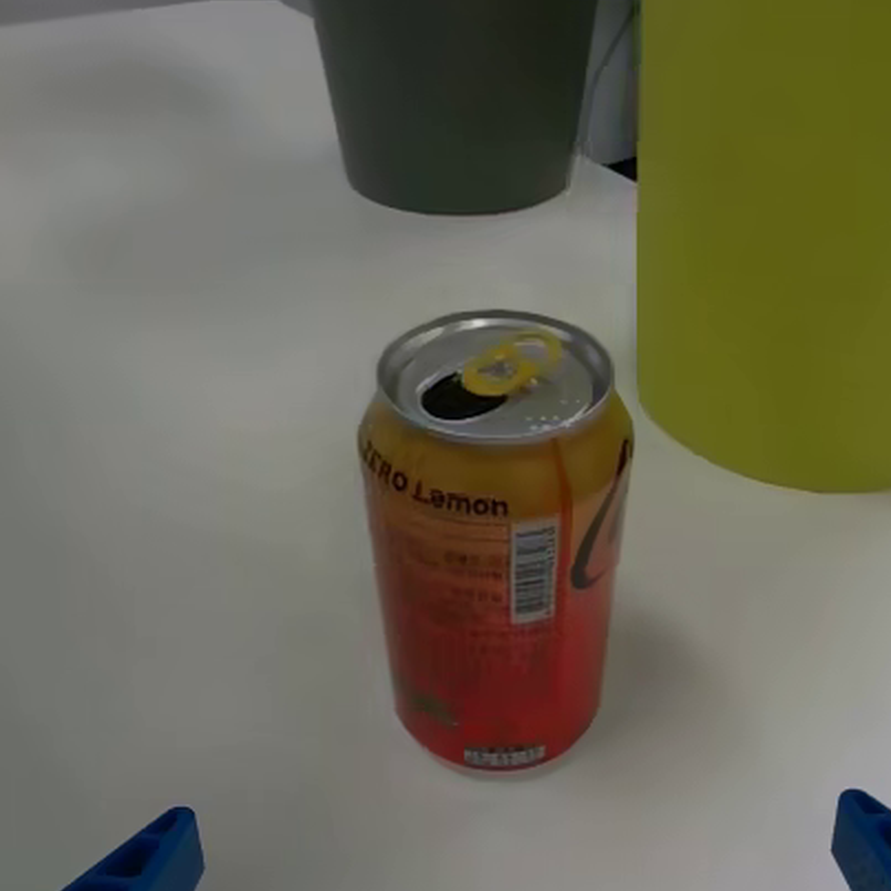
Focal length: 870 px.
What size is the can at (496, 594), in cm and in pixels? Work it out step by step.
Actual size ~ 13.1 cm
Endpoints: (496, 310), (496, 770)
Apparent size = 770 - 310 = 460 px
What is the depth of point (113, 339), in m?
0.444
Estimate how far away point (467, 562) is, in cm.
20.0
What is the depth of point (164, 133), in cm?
67.2
